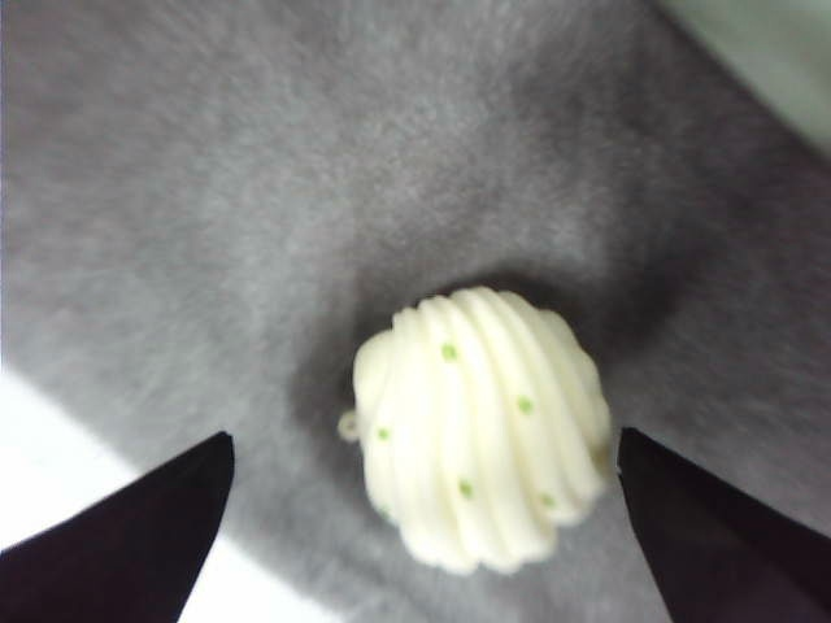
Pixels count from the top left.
the ridged bun at column 481, row 422 in-plane gripper correction (inches; positive means right and down): 0.3, -0.6
range to the ridged bun at column 481, row 422 (inches): 4.1
